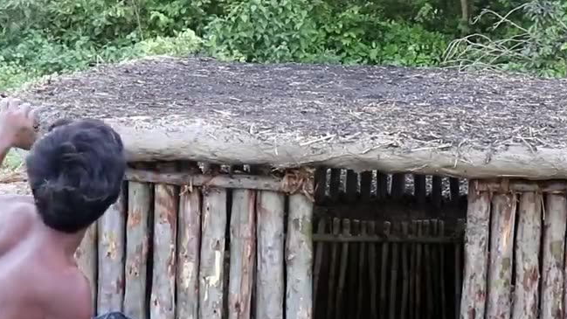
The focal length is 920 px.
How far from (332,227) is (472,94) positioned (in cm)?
120

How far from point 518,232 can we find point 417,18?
1048 cm

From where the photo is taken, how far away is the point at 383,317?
6.17 meters

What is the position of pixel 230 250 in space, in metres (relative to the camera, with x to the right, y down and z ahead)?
(-0.23, 0.39, 4.02)

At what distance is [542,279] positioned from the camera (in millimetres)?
3927

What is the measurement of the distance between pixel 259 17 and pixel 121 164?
32.2 ft

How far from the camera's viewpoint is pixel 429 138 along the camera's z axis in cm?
377

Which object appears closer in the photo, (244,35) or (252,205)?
(252,205)

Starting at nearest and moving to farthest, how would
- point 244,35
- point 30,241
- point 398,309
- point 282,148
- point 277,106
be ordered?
point 30,241, point 282,148, point 277,106, point 398,309, point 244,35

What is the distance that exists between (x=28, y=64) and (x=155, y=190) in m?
10.1

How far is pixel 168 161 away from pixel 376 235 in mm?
2090

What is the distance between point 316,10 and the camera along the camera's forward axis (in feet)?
44.0

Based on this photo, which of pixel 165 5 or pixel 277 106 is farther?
pixel 165 5

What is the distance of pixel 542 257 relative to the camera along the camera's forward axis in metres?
3.92

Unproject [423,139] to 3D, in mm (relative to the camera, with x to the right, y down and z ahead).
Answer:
(577, -83, 3749)

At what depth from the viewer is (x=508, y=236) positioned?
386 cm

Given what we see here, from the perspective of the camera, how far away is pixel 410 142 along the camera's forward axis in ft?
12.2

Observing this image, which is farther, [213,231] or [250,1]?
[250,1]

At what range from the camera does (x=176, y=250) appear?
13.2 ft

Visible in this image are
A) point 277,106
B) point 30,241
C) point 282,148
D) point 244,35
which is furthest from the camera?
point 244,35

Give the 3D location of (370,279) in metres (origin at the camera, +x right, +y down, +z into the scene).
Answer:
(0.58, 0.80, 6.07)

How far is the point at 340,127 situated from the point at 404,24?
10326 millimetres

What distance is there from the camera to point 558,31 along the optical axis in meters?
11.4
